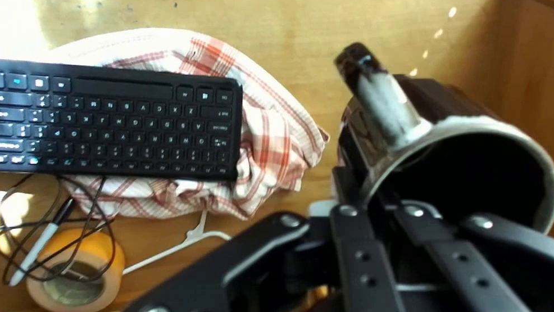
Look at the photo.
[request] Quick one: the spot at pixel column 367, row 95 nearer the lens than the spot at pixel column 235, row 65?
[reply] Yes.
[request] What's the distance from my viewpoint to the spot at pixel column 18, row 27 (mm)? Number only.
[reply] 476
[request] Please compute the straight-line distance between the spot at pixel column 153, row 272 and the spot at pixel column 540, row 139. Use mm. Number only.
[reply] 591
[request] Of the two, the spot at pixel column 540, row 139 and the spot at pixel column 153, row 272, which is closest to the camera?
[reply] spot at pixel column 540, row 139
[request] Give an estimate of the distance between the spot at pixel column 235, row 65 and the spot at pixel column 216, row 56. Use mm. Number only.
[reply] 25
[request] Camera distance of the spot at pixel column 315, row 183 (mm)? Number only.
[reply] 639
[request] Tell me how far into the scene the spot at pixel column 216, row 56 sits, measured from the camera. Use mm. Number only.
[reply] 514
